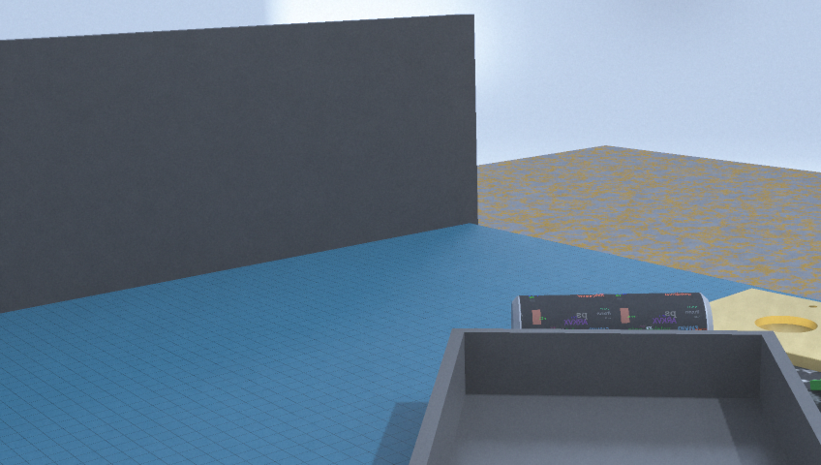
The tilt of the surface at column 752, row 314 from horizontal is 1°.
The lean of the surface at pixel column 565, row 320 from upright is 36°.
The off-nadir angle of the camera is 78°.
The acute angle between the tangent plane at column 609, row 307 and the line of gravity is 57°.
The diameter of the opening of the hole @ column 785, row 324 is 1.8 inches.
